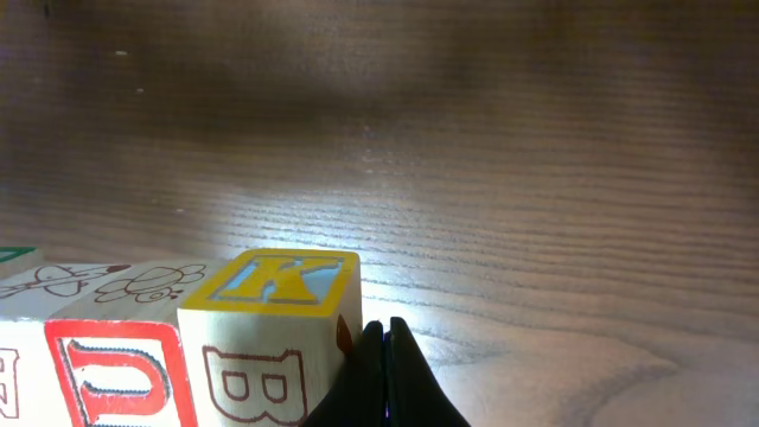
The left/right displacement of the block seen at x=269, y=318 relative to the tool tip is 2 cm left.
